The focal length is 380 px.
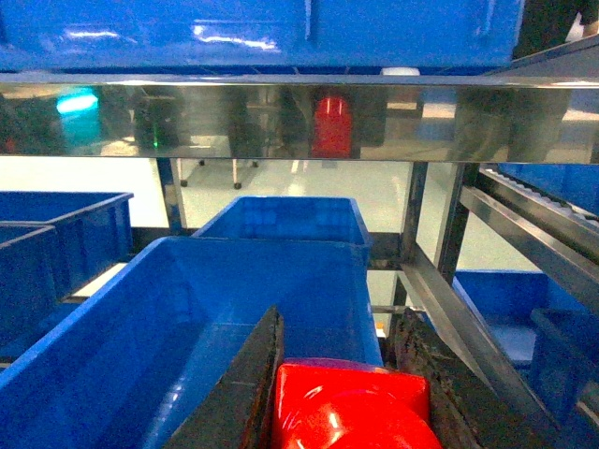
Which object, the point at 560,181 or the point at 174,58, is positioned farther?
the point at 560,181

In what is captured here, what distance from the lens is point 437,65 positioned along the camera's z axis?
21.4 cm

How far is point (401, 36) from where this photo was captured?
0.21 meters

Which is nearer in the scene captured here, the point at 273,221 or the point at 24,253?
the point at 24,253

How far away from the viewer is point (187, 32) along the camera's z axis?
0.22 m

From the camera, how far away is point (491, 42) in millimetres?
207

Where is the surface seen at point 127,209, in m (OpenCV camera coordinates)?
(-0.502, -0.069, 1.055)

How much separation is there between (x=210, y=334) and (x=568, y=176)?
750 mm

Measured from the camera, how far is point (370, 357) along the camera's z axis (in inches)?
13.78

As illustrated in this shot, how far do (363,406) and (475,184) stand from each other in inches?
37.28

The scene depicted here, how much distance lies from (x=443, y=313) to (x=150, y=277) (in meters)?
0.57

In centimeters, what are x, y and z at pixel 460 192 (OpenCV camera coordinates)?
(38.2, -10.2, 92.0)

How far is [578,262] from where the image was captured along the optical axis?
0.50m

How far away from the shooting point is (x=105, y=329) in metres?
0.45

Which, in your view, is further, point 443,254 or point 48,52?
point 443,254

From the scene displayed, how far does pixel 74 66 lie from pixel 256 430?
0.26m

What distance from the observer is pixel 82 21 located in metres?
0.23

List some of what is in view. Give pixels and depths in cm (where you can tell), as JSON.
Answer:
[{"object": "large blue box", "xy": [188, 319], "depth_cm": 66.0}, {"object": "red block", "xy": [351, 407], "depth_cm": 6.7}, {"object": "horizontal steel rail", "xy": [282, 116]}]
